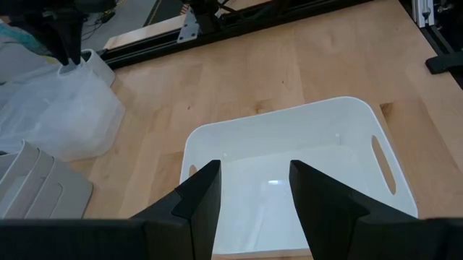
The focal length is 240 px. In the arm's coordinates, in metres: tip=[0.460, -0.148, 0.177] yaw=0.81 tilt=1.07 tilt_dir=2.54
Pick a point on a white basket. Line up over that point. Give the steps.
White basket: pixel (319, 133)
Going straight down, the gripper lands at: (292, 257)
Gap right in the image: about 0.054 m
Gap up in the image: about 0.122 m
Image right, in the arm's axes = (cos(yaw), sin(yaw)) = (cos(0.81), sin(0.81)) = (0.689, 0.724)
Image up, in the arm's axes = (-sin(yaw), cos(yaw)) = (-0.724, 0.689)
Move = gap right * image right + gap up * image up = 0.054 * (0.689, 0.724) + 0.122 * (-0.724, 0.689) = (-0.051, 0.123) m
New position = tip + move = (0.460, -0.148) + (-0.051, 0.123) = (0.409, -0.025) m
Length of the move = sqrt((-0.051)^2 + 0.123^2) = 0.133 m
Lined up before the move (within 0.02 m)? 0.133 >= 0.02, so no
